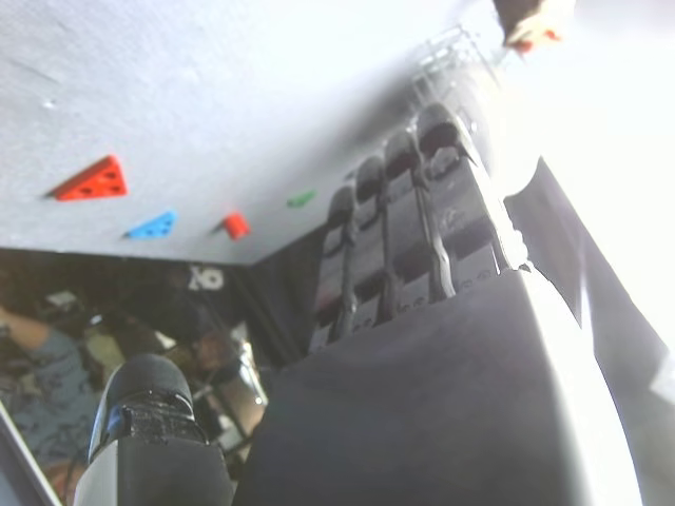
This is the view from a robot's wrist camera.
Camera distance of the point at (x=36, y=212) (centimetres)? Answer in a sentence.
Measured from the camera, the point at (x=36, y=212) is 26.1 cm away.
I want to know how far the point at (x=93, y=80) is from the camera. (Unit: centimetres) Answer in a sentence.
In camera coordinates, the point at (x=93, y=80) has a depth of 18.9 cm.
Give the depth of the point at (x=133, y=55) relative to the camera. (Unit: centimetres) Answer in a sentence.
Relative to the camera, the point at (x=133, y=55) sits at a depth of 18.9 cm.
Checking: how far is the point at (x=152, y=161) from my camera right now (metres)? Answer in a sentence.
In this image, the depth of the point at (x=152, y=161) is roughly 0.290 m.
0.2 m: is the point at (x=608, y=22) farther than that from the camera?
Yes
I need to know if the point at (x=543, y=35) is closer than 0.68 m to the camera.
Yes
